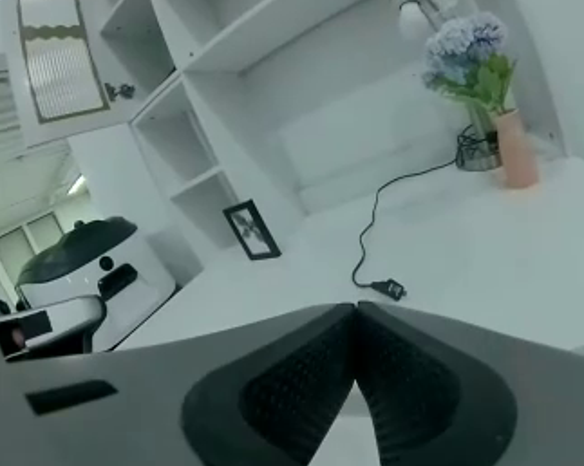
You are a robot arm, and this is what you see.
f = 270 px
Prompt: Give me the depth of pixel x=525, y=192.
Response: Somewhere near 32.6 centimetres.

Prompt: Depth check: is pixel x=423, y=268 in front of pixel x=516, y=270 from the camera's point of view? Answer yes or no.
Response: no

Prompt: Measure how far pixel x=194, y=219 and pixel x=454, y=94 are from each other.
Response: Straight line: 79.0 centimetres.

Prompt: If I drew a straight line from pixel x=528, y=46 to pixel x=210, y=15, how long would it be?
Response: It's about 85.6 centimetres.

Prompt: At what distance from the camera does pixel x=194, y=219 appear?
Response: The camera is 86.8 centimetres from pixel x=194, y=219.

